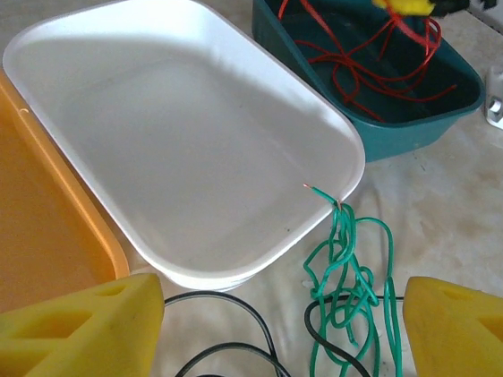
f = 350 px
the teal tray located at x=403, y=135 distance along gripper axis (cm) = 19.2
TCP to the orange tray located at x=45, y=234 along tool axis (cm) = 11.3
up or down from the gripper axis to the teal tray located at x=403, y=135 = down
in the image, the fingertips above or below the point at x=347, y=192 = below
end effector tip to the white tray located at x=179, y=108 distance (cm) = 25.0
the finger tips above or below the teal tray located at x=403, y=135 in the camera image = below
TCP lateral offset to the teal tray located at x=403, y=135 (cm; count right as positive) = 9.5
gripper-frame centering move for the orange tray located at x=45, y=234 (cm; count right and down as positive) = (-15.4, 6.8)
